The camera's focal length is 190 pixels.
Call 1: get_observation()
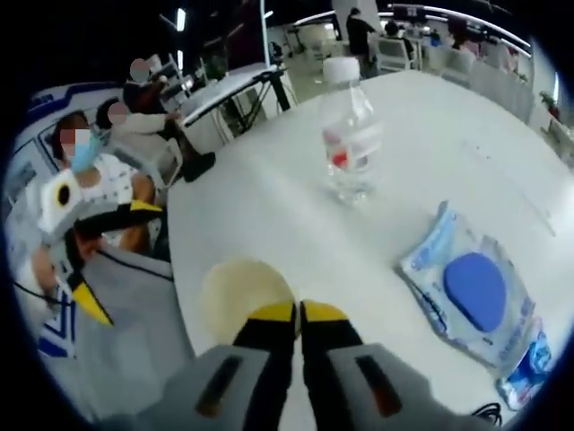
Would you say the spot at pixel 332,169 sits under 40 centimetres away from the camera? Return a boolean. True
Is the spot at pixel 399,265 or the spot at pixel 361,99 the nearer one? The spot at pixel 361,99.
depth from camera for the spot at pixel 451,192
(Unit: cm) 20.6 centimetres.
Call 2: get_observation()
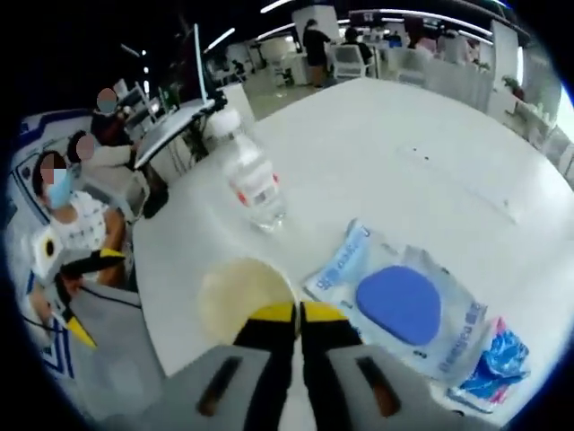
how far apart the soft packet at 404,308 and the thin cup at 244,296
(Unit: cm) 16.3 centimetres.
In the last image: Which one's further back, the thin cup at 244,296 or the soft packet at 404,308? The soft packet.
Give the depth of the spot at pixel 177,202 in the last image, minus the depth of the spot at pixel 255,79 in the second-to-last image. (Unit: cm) 5.5 centimetres.
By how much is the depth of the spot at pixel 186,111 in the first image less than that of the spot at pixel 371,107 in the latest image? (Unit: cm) 9.6 centimetres.
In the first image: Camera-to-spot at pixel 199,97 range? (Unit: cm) 44.5 centimetres.
